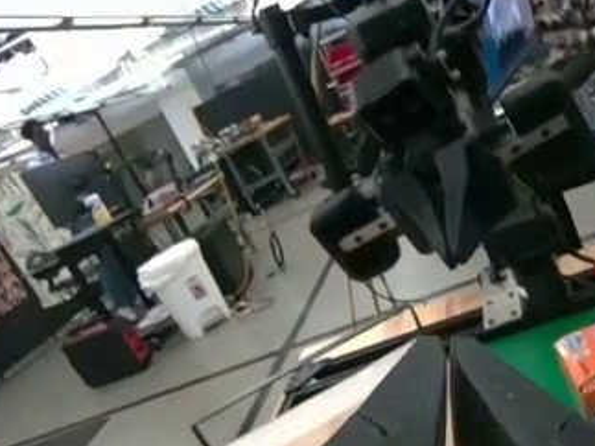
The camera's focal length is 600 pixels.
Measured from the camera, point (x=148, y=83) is 18.7 feet away.
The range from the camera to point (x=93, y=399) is 13.5 feet.
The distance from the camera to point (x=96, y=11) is 16.2 feet.
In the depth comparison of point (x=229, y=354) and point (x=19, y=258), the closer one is point (x=229, y=354).
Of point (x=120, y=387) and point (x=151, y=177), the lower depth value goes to point (x=120, y=387).
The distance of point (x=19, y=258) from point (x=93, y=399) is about 7.6 feet.
